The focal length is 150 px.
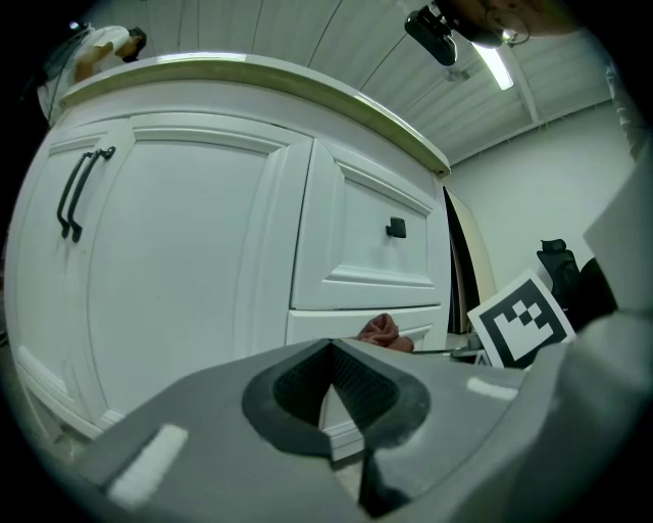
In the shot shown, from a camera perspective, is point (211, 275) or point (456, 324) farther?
point (456, 324)

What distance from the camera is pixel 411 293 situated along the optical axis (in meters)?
0.23

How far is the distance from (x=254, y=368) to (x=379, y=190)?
0.845ft

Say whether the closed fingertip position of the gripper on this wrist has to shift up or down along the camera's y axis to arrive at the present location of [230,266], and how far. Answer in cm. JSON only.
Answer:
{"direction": "up", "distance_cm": 4.9}

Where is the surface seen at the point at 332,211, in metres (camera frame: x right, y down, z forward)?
(0.005, -0.060, 0.181)

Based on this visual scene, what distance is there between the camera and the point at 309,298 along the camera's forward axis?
6.25 inches

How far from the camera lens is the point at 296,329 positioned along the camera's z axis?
0.15 metres

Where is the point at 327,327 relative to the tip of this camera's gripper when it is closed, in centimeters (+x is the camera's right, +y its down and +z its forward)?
(-0.9, 1.8, 4.9)

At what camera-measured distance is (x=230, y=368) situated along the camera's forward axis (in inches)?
2.42

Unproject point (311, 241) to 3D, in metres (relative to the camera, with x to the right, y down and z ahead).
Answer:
(-0.018, -0.022, 0.167)

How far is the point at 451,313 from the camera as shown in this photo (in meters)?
1.34

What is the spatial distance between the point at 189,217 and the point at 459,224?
6.793 feet

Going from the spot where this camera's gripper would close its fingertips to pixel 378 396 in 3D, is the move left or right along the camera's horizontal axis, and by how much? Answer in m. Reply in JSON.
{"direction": "right", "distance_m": 0.017}

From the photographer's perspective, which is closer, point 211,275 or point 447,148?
point 211,275

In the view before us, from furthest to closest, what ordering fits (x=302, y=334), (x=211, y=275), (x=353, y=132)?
(x=353, y=132), (x=302, y=334), (x=211, y=275)

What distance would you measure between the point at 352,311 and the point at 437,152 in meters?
0.41

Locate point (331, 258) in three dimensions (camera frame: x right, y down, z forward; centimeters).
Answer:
(0.4, -0.3, 17.6)

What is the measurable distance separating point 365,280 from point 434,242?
0.643ft

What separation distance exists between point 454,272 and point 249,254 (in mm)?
1918

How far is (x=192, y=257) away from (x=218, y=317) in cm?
6.2

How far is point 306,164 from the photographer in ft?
0.57

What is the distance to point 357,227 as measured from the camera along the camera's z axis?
0.20m

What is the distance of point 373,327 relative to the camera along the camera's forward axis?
0.17m

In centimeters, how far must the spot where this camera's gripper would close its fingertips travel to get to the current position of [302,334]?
5.5

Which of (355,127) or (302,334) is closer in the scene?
(302,334)

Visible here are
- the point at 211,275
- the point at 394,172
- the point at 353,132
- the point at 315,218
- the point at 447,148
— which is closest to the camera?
the point at 211,275

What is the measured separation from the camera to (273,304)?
14.3 centimetres
